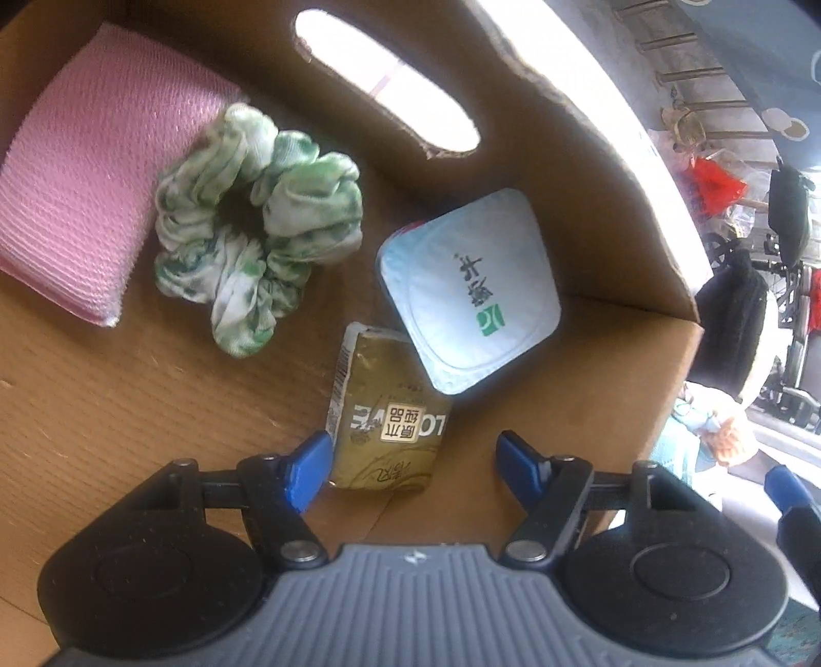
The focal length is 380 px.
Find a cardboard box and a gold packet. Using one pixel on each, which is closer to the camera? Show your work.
Cardboard box: pixel (98, 408), depth ≈ 13.8 cm
Gold packet: pixel (386, 415), depth ≈ 17.9 cm
Comparison: 13.8 < 17.9
Closer: cardboard box
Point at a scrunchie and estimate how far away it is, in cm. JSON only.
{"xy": [309, 195], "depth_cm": 13.1}
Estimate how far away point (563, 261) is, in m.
0.162
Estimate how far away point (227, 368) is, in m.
0.165
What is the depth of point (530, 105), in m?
0.087
